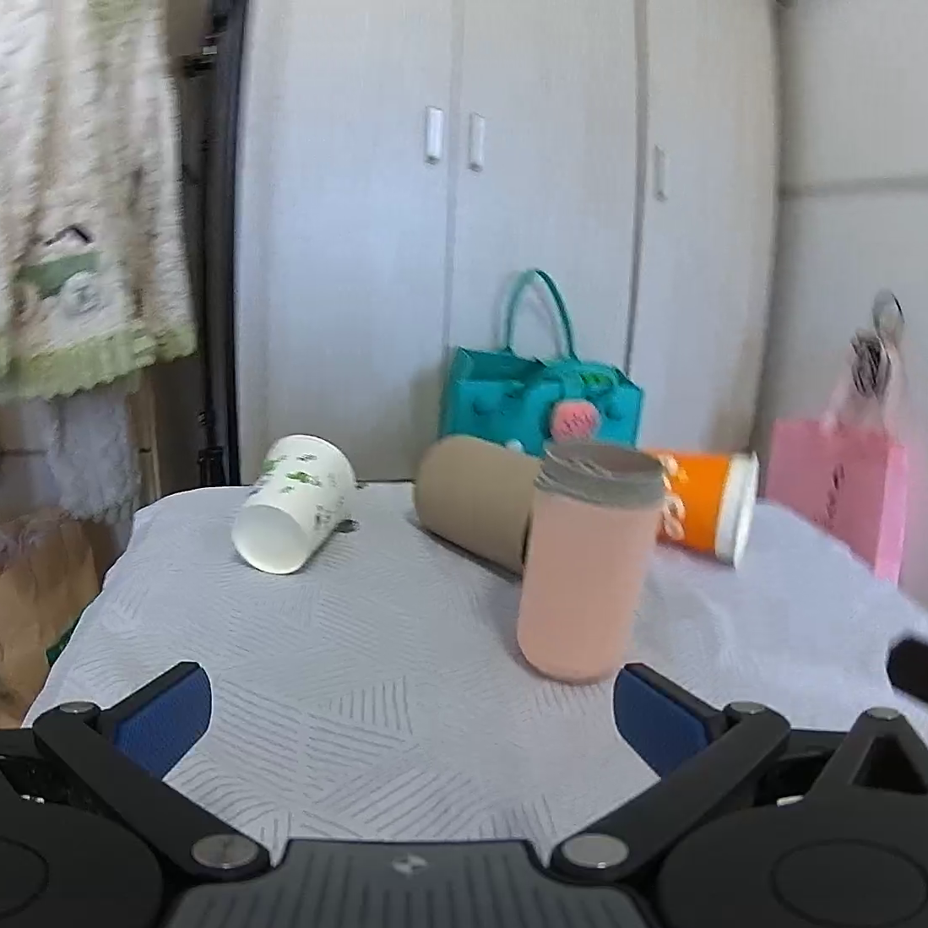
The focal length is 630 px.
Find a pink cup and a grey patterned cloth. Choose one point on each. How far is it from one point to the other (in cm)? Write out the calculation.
Pink cup: at (597, 493), depth ≈ 26.3 cm
Grey patterned cloth: at (381, 702), depth ≈ 28.8 cm
Difference across the image ≈ 13.6 cm
Depth difference = 28.8 - 26.3 = 2.5 cm
Total distance = √(difference across the image² + depth difference²) = √(13.6² + 2.5²) = 13.8 cm
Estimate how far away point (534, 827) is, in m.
0.220
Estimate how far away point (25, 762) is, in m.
0.079
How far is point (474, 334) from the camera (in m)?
1.028
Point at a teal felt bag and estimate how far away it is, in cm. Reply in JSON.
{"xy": [498, 398], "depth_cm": 86.9}
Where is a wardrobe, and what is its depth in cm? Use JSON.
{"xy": [428, 150], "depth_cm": 88.8}
